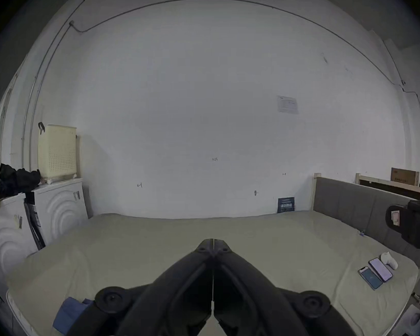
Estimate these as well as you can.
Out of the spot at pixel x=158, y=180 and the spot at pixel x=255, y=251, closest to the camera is the spot at pixel x=255, y=251.
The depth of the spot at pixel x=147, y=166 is 113.0 cm.
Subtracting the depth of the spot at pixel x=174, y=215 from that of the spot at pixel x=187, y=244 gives -43.0 cm.
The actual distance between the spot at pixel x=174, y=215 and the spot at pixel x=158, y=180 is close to 31.9 cm.
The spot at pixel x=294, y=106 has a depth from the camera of 111.5 cm.
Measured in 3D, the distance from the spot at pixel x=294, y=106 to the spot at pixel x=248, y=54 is 65.7 cm.
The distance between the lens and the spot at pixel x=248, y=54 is 107.9 cm.
